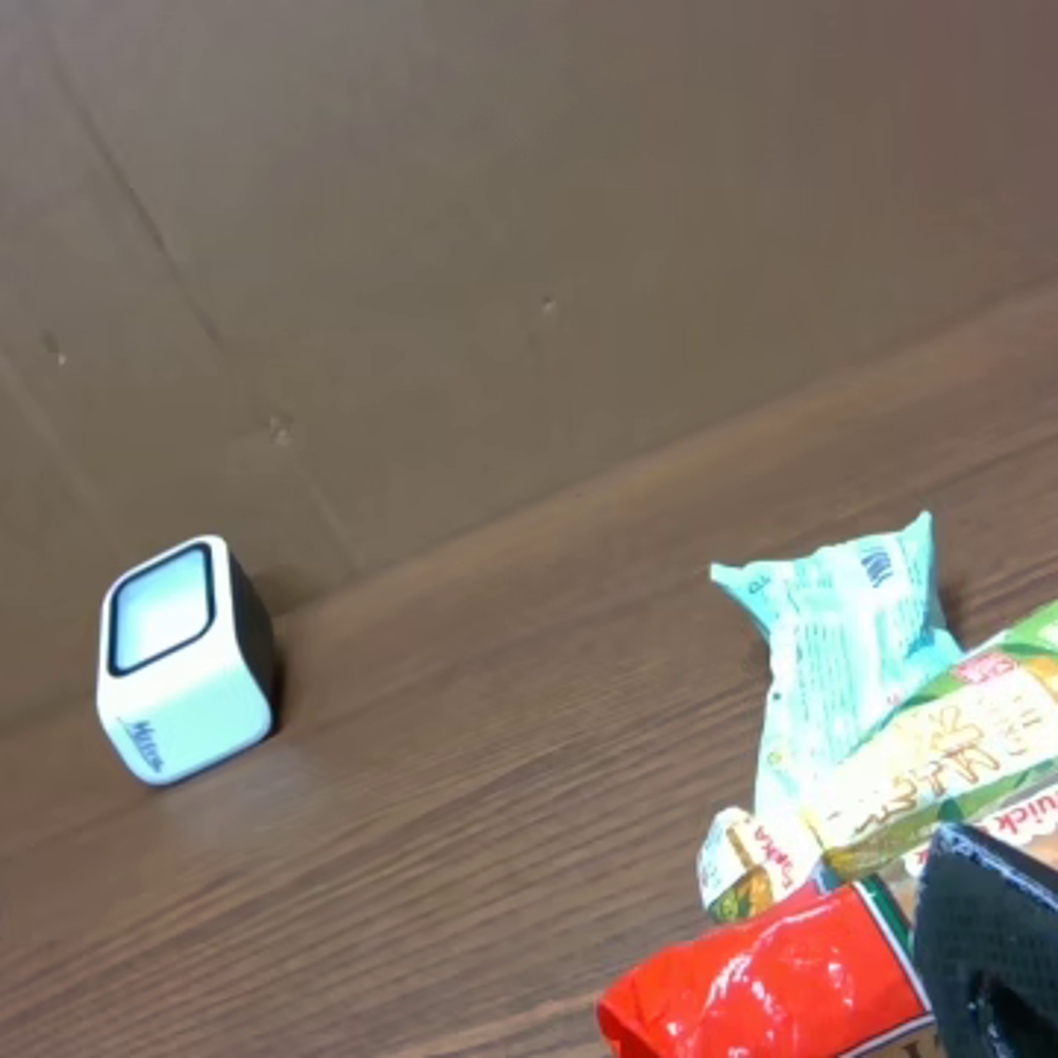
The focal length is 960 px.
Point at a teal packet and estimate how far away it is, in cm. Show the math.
Location: (841, 603)
Edges: (772, 680), (953, 640)
Apparent size = sqrt((953 - 772)^2 + (680 - 640)^2) = 185 px
Actual size ≈ 6.3 cm
Distance from the camera = focal length * actual size / apparent size = 960 * 6.3 / 185 = 32.7 cm
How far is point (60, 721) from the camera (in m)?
0.711
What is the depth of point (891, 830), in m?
0.243
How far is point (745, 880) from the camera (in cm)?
25.7
